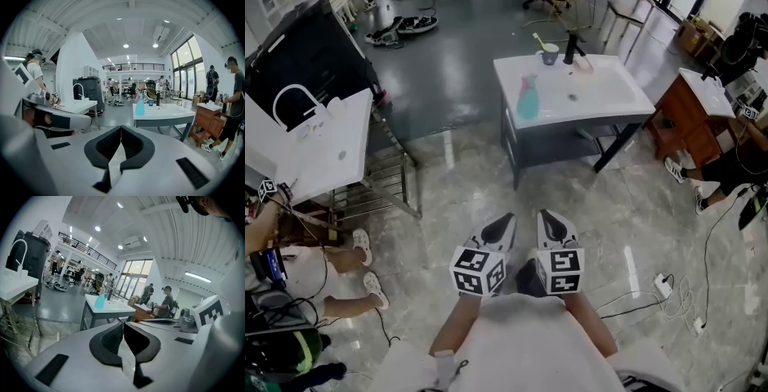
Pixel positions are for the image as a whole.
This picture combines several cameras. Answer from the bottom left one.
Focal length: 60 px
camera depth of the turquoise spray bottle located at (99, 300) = 47.3 centimeters
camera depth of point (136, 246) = 431.7 centimeters
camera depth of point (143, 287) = 457.3 centimeters
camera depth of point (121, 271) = 621.1 centimeters
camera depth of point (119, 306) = 79.3 centimeters
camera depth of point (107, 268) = 594.7 centimeters
